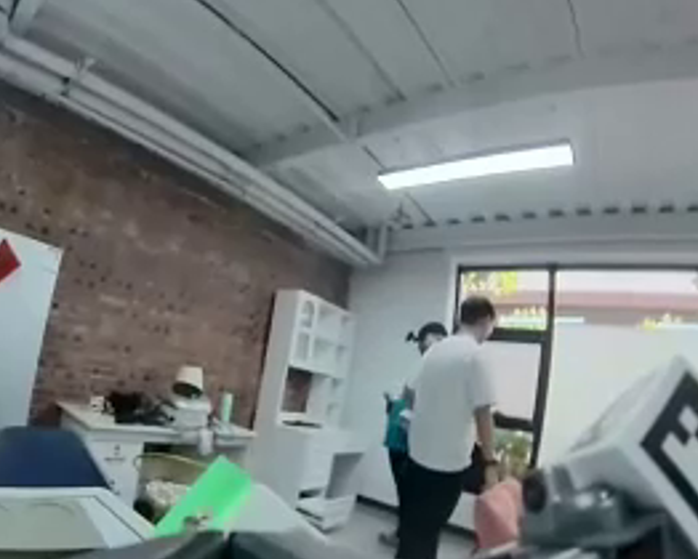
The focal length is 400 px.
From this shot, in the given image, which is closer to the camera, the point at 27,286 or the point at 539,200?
the point at 27,286

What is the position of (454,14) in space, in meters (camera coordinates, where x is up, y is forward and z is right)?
(1.289, 1.912, 0.575)

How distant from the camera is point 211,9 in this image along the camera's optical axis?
1803 millimetres

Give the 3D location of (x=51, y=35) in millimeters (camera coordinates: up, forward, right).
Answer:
(1560, 1817, -1629)

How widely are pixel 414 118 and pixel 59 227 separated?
7.292 feet

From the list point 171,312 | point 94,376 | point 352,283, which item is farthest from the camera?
point 352,283

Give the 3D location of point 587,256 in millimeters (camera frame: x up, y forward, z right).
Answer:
(247, 3826, 2252)

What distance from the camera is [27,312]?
1.305 m

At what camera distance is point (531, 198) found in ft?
11.815

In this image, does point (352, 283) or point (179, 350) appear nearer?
point (179, 350)

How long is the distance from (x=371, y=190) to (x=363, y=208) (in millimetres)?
384

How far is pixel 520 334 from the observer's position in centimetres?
398.6

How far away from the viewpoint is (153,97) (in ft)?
8.177

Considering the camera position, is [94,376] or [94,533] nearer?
[94,533]

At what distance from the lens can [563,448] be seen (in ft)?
11.462

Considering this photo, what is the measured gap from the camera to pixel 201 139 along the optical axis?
7.843 feet

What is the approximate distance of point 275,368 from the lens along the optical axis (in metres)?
3.325

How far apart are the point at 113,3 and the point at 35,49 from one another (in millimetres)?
488

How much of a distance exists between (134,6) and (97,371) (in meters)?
2.153

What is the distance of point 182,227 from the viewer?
2.752 metres

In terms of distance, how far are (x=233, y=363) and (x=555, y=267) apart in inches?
124.23

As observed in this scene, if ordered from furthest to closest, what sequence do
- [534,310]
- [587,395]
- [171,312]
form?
[534,310], [587,395], [171,312]

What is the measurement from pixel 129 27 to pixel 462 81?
1910mm
